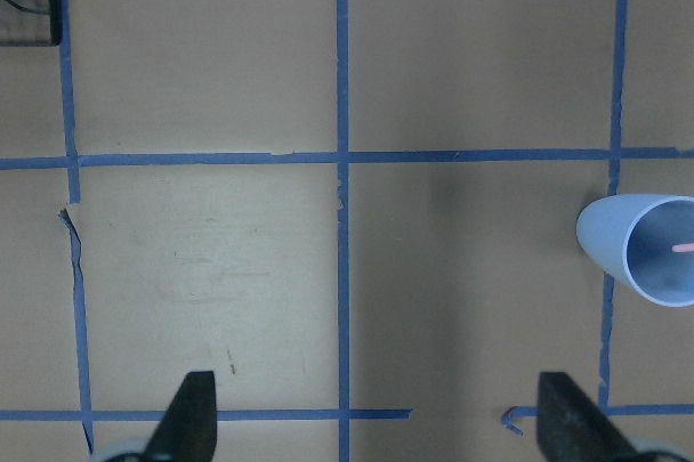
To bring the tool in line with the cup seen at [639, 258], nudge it right.
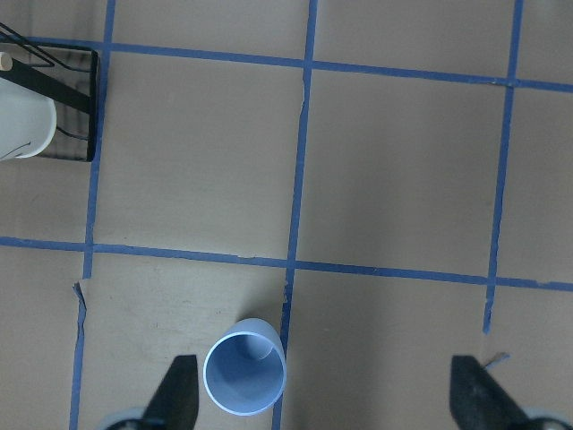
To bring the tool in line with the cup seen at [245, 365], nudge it left.
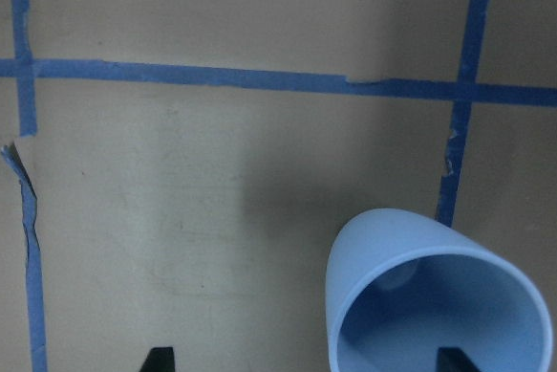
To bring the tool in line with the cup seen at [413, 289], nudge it right.
